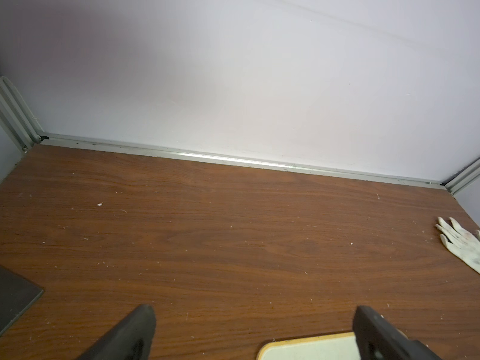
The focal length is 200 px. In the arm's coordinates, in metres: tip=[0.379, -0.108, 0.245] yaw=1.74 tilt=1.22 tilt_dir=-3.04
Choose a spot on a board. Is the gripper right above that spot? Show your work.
Board: at (308, 347)
Where the gripper would land: below the image
Gap right in the image ≈ 0.122 m
Gap up in the image ≈ 0.015 m
Image right, in the arm's axes = (cos(yaw), sin(yaw)) = (cos(1.74), sin(1.74)) = (-0.168, 0.986)
Image up, in the arm's axes = (-sin(yaw), cos(yaw)) = (-0.986, -0.168)
Move = gap right × image right + gap up × image up = 0.122 × (-0.168, 0.986) + 0.015 × (-0.986, -0.168) = (-0.035, 0.118) m
Target = tip + move = (0.379, -0.108) + (-0.035, 0.118) = (0.344, 0.010) m
Distance to move = √((-0.035)² + 0.118²) = 0.123 m
Lined up (within 0.02 m)? 0.123 ≥ 0.02, so no
